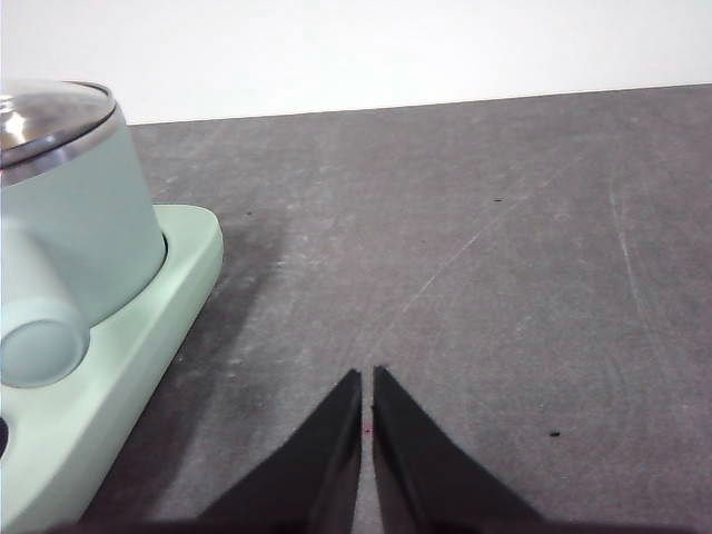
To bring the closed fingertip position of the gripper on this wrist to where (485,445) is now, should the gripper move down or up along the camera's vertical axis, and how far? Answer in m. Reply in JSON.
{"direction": "down", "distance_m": 0.056}

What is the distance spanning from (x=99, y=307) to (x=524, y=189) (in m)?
0.35

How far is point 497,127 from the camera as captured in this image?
58.8 centimetres

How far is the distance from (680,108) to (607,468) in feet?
1.69

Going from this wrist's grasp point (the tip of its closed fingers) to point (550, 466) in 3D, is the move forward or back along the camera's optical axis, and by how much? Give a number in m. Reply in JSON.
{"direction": "forward", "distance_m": 0.104}

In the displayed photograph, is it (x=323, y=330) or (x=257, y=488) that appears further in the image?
(x=323, y=330)

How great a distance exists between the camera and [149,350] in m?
0.25

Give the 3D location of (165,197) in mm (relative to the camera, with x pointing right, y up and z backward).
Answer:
(-203, 69, -511)

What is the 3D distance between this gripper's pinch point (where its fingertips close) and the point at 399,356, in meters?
0.17

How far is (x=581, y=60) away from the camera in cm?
63.1

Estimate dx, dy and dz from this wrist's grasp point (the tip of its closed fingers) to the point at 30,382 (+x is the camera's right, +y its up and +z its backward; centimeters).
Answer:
(-10.7, -0.7, -3.7)

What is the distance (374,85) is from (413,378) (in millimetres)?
500

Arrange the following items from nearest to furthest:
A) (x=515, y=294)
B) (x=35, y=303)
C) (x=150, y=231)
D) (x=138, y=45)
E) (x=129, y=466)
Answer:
1. (x=35, y=303)
2. (x=129, y=466)
3. (x=150, y=231)
4. (x=515, y=294)
5. (x=138, y=45)

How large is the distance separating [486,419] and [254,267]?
214 mm

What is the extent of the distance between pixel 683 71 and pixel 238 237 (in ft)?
1.91

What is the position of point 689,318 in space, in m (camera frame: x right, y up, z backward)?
(0.191, -0.031, -0.297)

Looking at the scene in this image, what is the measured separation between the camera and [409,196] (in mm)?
463

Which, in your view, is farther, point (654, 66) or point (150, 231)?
point (654, 66)

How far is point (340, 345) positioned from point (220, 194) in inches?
10.45

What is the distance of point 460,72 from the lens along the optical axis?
0.65m

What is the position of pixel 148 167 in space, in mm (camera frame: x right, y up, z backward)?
(-251, 114, -584)

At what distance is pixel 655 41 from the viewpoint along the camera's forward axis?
610 mm

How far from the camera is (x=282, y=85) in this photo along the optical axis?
2.254 feet

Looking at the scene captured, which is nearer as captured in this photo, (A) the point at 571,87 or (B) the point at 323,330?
(B) the point at 323,330

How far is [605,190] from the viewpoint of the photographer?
17.12 inches

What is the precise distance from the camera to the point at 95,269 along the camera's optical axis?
0.25 metres

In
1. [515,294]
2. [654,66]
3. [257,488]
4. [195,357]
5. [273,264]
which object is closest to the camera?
[257,488]
